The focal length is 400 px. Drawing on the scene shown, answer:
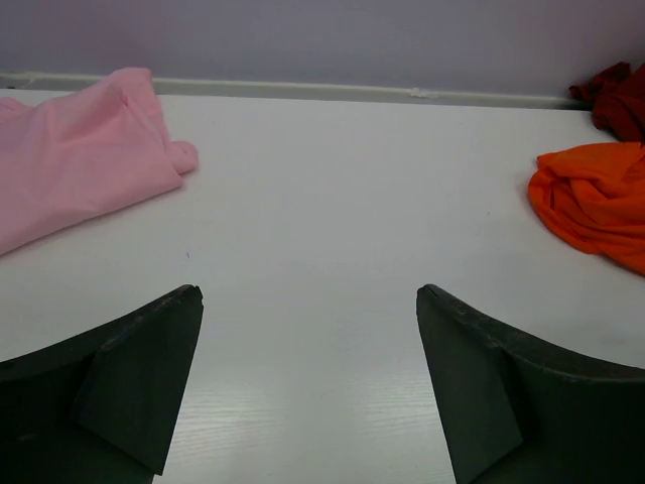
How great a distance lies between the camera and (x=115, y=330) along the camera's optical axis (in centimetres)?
9.8

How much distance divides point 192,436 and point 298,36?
47.5 cm

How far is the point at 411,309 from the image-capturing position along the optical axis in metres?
0.419

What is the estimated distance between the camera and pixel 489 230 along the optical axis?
482 millimetres

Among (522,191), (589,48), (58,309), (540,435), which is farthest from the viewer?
(589,48)

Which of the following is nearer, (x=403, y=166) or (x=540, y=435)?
(x=540, y=435)

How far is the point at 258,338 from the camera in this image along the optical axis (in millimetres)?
385

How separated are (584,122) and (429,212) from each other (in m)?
0.331

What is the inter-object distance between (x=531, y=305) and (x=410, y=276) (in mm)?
141

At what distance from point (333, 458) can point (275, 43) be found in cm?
48.9

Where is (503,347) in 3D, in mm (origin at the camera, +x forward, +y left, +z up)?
(84, -38, -21)

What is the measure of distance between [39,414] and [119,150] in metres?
0.437

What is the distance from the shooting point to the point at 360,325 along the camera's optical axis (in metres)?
0.404

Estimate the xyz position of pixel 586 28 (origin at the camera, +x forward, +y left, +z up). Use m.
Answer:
(0.530, -0.354, 0.297)

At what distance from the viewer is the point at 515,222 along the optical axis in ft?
1.617

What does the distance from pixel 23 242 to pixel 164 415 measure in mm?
379

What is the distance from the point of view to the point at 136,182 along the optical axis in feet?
1.396

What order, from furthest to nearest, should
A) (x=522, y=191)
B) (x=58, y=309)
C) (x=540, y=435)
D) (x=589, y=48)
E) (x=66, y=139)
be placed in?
(x=589, y=48), (x=522, y=191), (x=66, y=139), (x=58, y=309), (x=540, y=435)

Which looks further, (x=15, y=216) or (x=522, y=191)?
(x=522, y=191)

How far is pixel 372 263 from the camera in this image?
0.440 meters

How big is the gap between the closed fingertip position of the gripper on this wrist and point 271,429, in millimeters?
249

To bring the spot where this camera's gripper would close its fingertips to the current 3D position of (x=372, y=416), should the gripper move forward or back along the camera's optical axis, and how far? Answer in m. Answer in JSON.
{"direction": "forward", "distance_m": 0.214}

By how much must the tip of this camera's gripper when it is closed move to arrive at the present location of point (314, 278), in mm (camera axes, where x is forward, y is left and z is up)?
(273, 5, -17)

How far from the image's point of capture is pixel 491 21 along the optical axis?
0.510 metres

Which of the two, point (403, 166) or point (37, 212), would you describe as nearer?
point (37, 212)

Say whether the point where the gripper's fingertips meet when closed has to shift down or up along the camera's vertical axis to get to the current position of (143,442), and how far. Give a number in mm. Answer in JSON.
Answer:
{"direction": "down", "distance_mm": 35}

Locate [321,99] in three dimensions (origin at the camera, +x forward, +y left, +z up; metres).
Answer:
(0.563, 0.005, 0.212)
